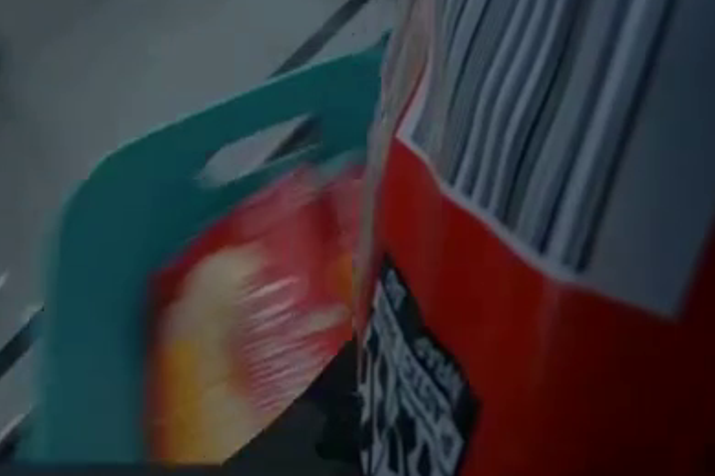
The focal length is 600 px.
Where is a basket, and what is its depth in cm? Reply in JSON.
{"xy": [142, 205], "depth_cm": 27.5}
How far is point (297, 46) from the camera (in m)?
1.90
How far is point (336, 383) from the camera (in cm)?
7.9
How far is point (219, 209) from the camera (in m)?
0.30
